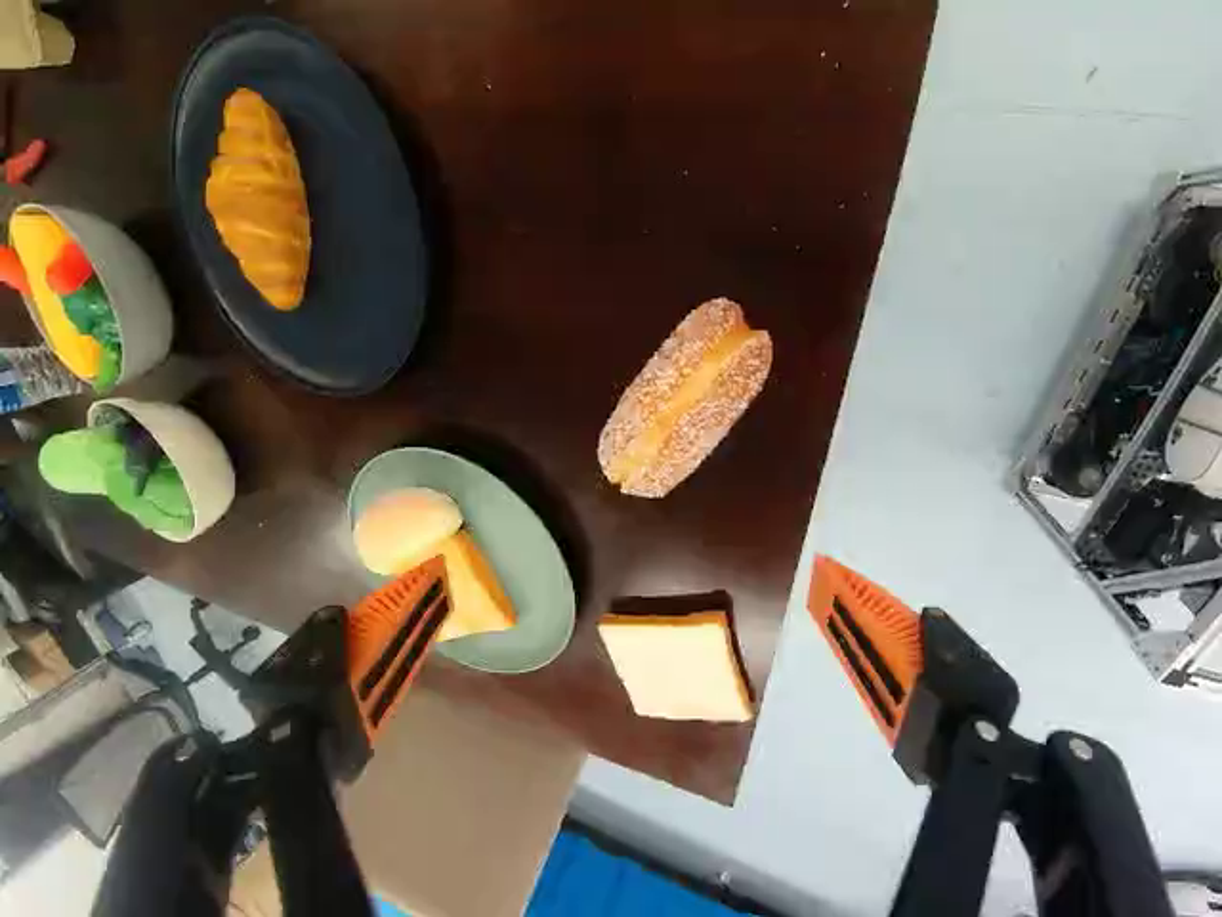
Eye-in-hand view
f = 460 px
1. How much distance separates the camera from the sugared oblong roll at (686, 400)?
245 millimeters
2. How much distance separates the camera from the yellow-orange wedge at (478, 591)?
422 millimeters
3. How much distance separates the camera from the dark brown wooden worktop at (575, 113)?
256 millimeters
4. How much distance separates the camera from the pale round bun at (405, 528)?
374 millimeters
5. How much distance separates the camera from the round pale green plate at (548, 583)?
407 millimeters
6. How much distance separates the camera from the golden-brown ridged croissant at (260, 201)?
309 millimeters
